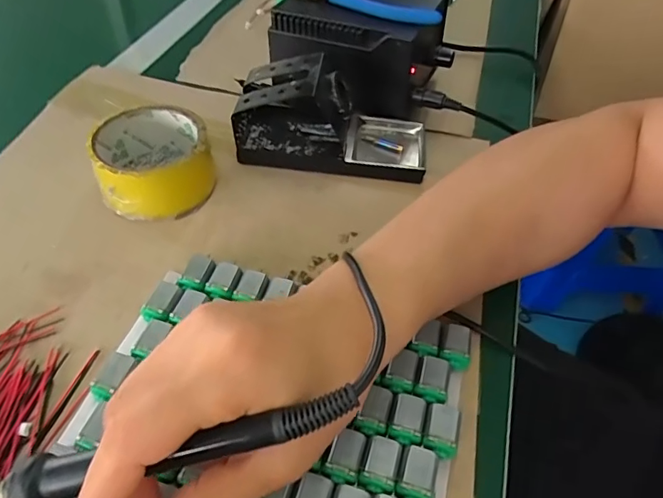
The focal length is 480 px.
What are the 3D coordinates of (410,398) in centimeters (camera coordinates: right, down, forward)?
(4.5, 8.5, 27.5)

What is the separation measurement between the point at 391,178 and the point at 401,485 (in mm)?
243

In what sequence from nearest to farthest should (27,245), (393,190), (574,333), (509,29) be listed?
(27,245), (393,190), (509,29), (574,333)

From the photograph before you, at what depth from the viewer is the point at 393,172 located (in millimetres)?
405

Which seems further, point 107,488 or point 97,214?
point 97,214

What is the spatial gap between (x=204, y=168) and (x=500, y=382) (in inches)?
10.17

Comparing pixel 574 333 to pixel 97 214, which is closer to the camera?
pixel 97 214

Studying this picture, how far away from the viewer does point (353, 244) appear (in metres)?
0.365

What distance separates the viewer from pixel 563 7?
2.200ft

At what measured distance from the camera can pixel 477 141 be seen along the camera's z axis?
17.80 inches

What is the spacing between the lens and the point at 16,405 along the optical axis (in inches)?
10.66

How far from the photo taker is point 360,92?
18.17 inches

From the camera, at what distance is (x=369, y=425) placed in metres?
0.264

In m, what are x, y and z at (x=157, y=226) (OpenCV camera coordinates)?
(-0.131, -0.017, 0.364)

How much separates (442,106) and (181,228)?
0.828ft

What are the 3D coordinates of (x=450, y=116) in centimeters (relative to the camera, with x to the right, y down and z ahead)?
(11.2, -12.4, 45.3)

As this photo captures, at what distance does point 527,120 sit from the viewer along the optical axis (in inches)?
22.35

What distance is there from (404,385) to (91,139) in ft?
0.922

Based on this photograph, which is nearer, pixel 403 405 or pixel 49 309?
pixel 403 405

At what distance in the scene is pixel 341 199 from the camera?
1.296 ft

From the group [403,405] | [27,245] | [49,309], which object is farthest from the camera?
[27,245]

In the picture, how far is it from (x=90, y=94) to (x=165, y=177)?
180 millimetres

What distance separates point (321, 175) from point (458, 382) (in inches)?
8.01
